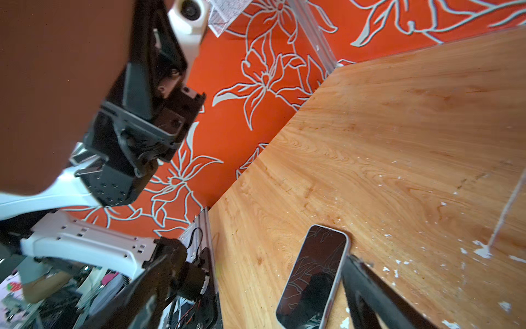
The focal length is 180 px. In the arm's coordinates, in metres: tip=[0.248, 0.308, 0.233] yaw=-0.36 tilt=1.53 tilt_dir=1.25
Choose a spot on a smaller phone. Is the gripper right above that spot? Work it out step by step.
Smaller phone: at (312, 273)
Spot straight below the gripper: (255, 264)
Offset right in the image: about -0.057 m, after correcting for the viewing angle (in raw pixels, the point is right of the landing spot)
Offset up in the image: about 0.106 m, after correcting for the viewing angle (in raw pixels, the point is below the landing spot)
Image right, in the arm's axes = (cos(yaw), sin(yaw)) = (cos(-0.36), sin(-0.36)) = (0.936, -0.352)
Image up, in the arm's axes = (-sin(yaw), cos(yaw)) = (0.352, 0.936)
Move = offset right * image right + offset up * image up = -0.057 * (0.936, -0.352) + 0.106 * (0.352, 0.936) = (-0.016, 0.119) m
New position = tip + move = (0.248, 0.308) + (-0.016, 0.119) = (0.232, 0.427) m
Distance to move = sqrt((-0.016)^2 + 0.119^2) = 0.120 m
Lined up (within 0.02 m)? 0.120 >= 0.02, so no
